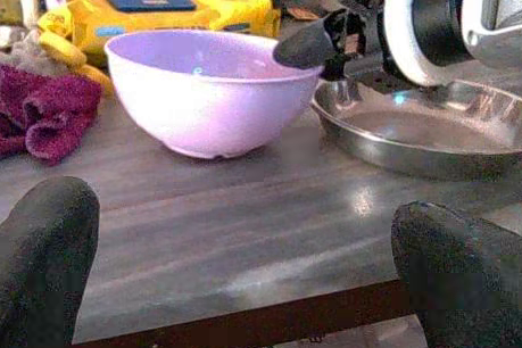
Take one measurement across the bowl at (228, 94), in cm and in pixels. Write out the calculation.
True size ~ 11.8 cm
Opposite edges: (117, 94), (312, 94)
Apparent size = 312 - 117 = 195 px
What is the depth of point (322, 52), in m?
0.288
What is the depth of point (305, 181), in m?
0.282
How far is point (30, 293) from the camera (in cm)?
6.5
